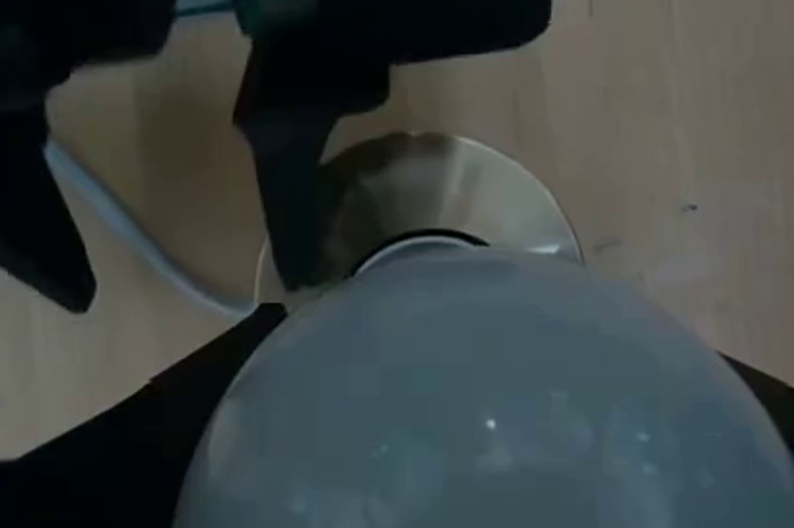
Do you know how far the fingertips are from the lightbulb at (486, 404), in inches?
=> approximately 2.1 inches
